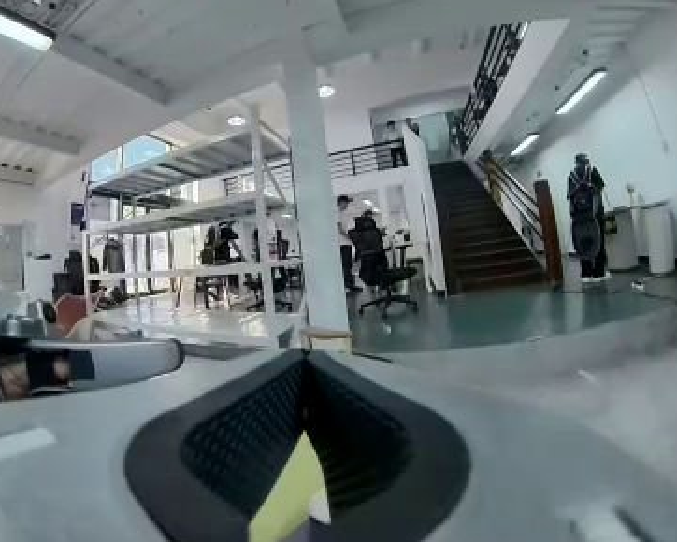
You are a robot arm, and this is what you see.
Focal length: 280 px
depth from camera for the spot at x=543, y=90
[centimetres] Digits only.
276.0

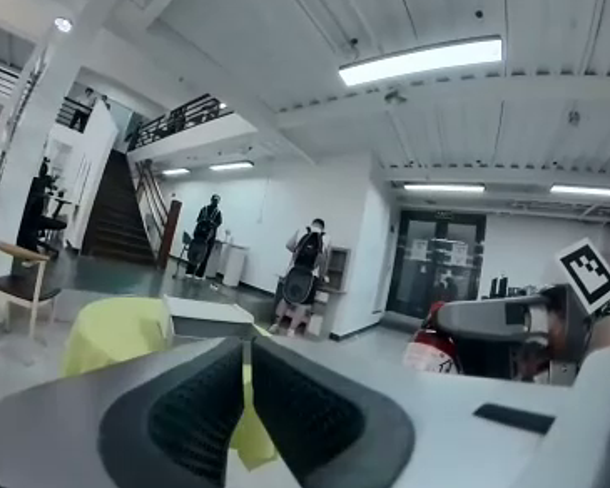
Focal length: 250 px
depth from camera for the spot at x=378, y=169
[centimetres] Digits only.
411.3

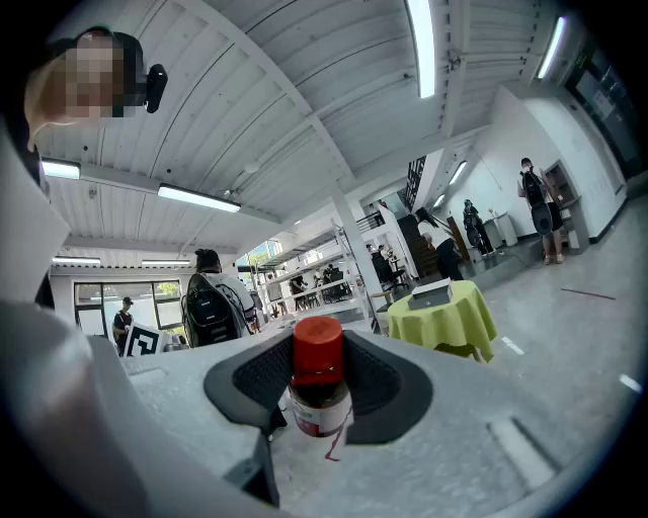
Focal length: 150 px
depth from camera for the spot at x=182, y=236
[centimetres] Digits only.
265.4

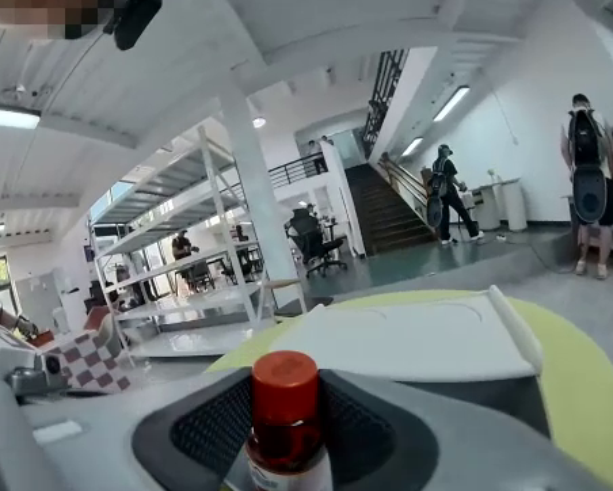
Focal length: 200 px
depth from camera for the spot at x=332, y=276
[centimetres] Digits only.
278.7

